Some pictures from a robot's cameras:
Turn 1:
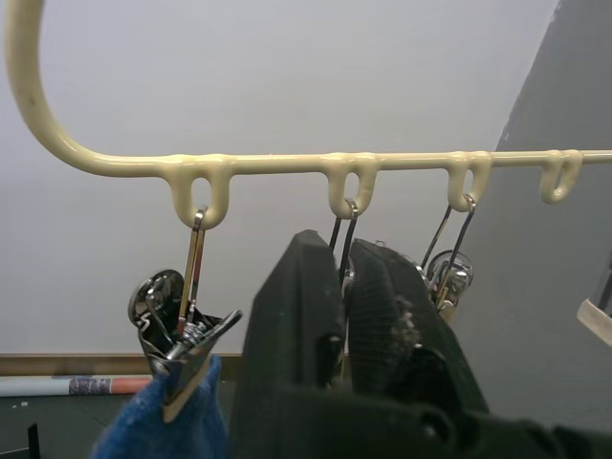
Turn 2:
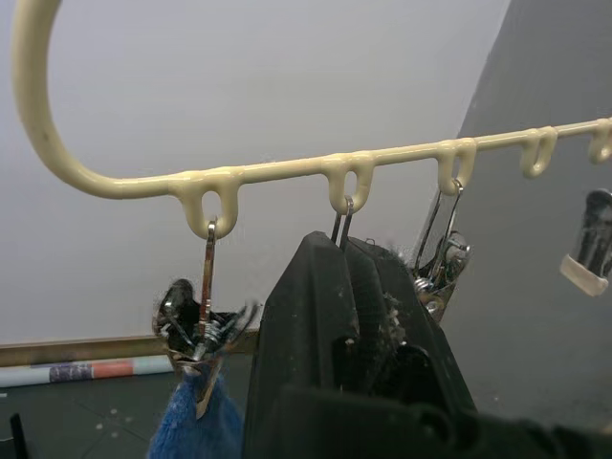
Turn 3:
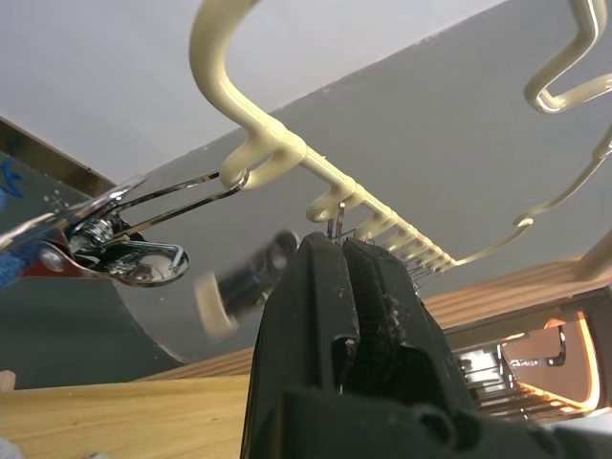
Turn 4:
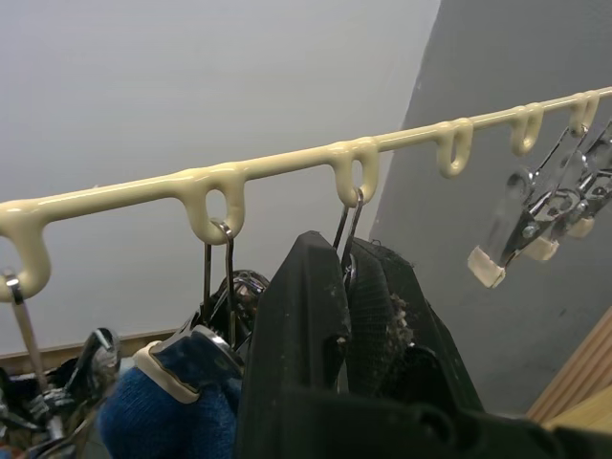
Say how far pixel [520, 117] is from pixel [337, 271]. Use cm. 12.2 cm.
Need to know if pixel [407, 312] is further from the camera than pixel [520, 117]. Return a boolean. False
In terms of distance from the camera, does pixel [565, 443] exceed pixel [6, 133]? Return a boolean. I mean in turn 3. False
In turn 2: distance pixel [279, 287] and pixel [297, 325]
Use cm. 1.4 cm.
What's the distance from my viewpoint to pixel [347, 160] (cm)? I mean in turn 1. 14.3 cm.
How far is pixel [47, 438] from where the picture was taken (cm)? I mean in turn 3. 24.3 cm.
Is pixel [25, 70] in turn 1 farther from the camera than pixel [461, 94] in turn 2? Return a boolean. False
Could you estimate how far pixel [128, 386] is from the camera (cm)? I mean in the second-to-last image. 31.1 cm.
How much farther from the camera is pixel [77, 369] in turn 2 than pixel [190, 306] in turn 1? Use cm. 76.2 cm.
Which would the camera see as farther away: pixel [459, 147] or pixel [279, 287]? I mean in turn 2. Pixel [459, 147].
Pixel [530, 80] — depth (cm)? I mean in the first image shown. 78.3 cm.
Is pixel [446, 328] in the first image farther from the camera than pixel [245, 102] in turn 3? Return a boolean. False
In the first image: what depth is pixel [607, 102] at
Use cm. 66.0 cm.
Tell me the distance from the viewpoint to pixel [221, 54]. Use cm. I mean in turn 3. 8.7 cm.
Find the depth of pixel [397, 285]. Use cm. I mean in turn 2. 7.6 cm.
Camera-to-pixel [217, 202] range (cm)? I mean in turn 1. 14.9 cm.
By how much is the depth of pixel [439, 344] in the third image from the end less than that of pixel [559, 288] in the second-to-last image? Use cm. 36.6 cm.
